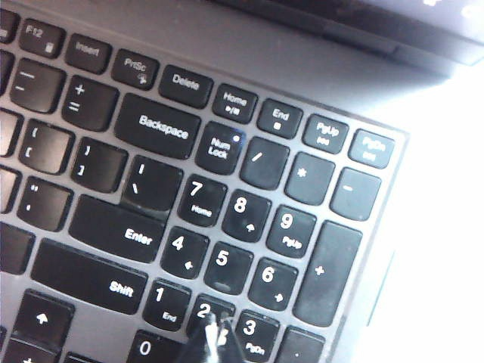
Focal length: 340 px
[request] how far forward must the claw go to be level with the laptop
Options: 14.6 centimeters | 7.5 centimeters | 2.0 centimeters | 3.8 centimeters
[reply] 3.8 centimeters
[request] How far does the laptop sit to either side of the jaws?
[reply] Left by 0.8 centimeters
